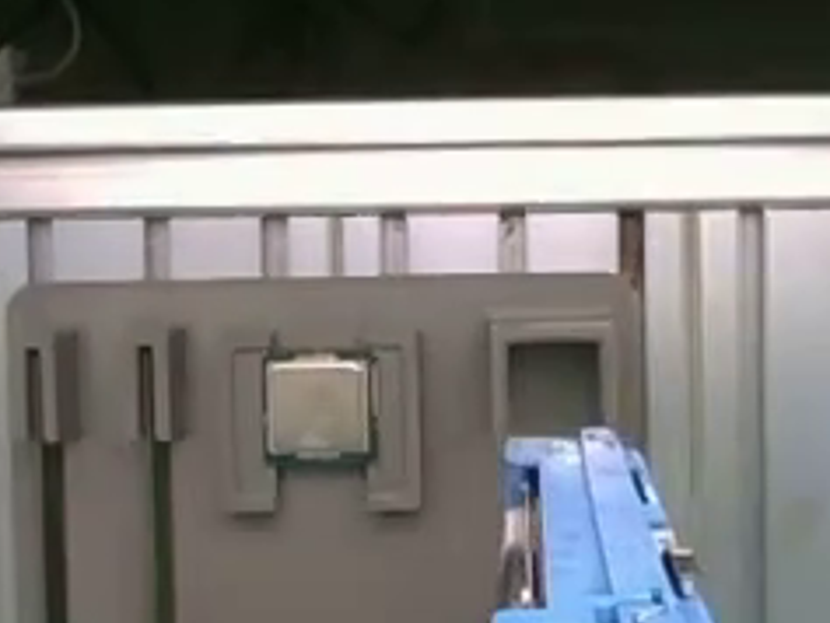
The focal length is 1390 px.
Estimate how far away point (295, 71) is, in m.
1.30
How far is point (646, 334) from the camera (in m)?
0.47
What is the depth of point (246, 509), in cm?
44.9
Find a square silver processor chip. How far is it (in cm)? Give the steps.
Location: (313, 390)
Edges: (318, 355), (318, 463)
Apparent size = 463 − 355 = 108 px
Physical size ≈ 3.5 cm
Depth = focal length × physical size ÷ apparent size = 1390 × 3.5 ÷ 108 = 45.0 cm
